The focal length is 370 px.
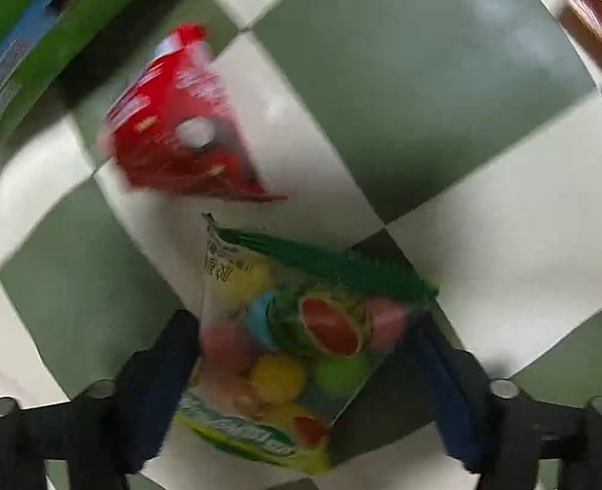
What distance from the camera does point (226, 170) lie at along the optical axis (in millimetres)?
91

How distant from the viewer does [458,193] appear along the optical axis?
0.084m

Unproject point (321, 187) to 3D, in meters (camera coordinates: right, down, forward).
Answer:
(0.005, -0.014, 0.090)

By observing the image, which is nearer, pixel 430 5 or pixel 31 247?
pixel 430 5

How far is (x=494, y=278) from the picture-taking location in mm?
87

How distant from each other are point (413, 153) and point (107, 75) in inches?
3.65

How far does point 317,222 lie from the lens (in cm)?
9.2

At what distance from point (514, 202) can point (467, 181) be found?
0.56 inches

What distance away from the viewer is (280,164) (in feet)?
0.299

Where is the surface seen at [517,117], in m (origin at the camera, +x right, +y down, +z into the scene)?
(0.051, -0.029, 0.073)

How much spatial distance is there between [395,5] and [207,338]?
98mm

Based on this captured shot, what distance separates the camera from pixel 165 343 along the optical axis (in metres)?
0.085

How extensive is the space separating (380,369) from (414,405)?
0.015 m

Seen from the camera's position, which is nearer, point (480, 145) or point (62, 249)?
point (480, 145)

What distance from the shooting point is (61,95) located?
0.099 metres

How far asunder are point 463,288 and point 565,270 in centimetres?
3.1

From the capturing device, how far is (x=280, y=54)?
0.272 ft

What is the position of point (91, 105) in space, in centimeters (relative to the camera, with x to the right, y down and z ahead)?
(-6.6, -4.2, 9.8)

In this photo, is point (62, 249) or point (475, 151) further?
point (62, 249)

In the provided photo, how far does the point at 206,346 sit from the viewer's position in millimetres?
96

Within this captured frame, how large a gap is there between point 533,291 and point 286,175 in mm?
73
